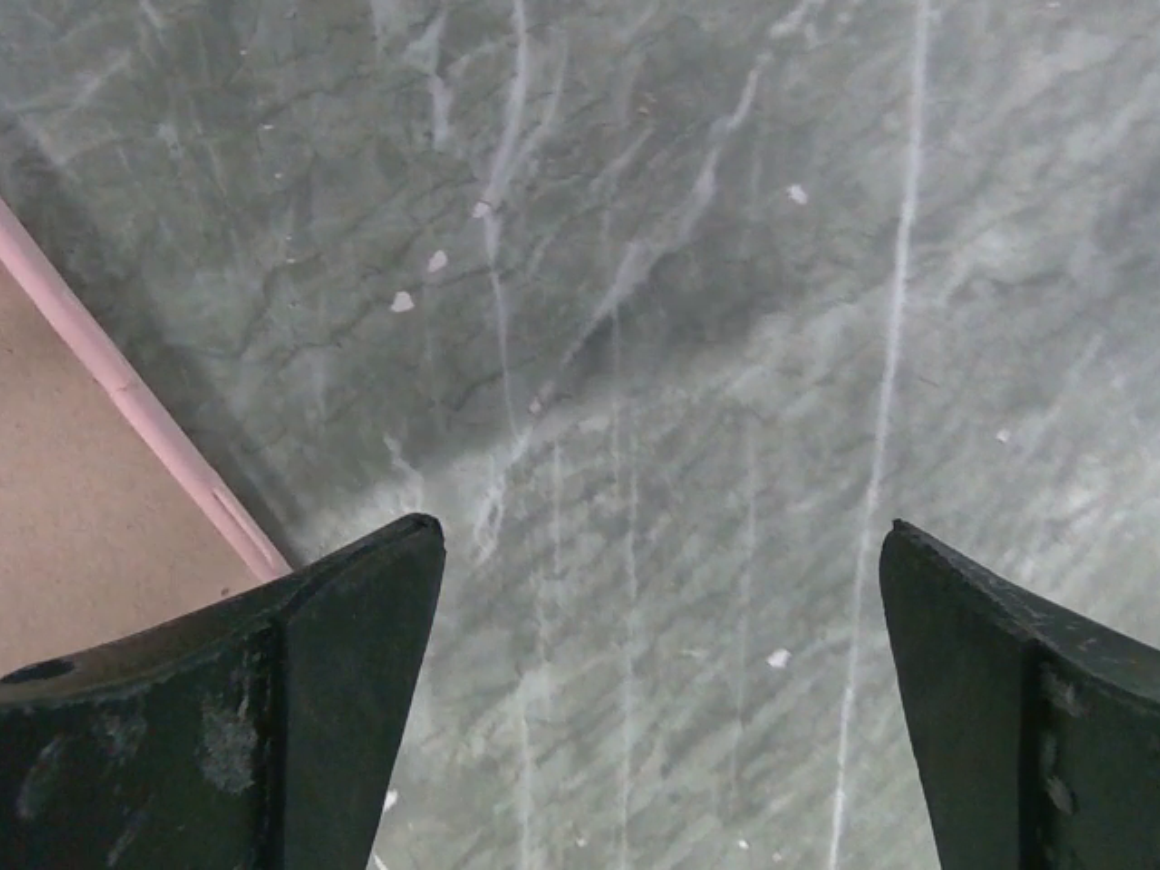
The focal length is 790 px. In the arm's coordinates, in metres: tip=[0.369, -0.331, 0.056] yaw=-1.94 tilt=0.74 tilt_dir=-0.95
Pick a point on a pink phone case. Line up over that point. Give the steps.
Pink phone case: at (91, 535)
Going straight down, the gripper lands at: (587, 469)
Error right in the image: about -0.096 m
Error up in the image: about 0.001 m
Image right, in the arm's axes = (cos(yaw), sin(yaw)) = (cos(-1.94), sin(-1.94)) = (-0.361, -0.933)
Image up, in the arm's axes = (-sin(yaw), cos(yaw)) = (0.933, -0.361)
Move = error right * image right + error up * image up = -0.096 * (-0.361, -0.933) + 0.001 * (0.933, -0.361) = (0.036, 0.089) m
Goal = tip + move = (0.369, -0.331) + (0.036, 0.089) = (0.405, -0.242) m
Length of the move = sqrt(0.036^2 + 0.089^2) = 0.096 m
Already lined up (within 0.02 m)? 0.096 >= 0.02, so no
